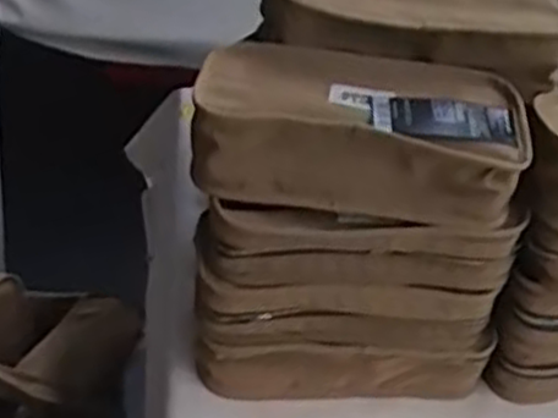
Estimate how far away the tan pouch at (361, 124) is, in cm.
52.3
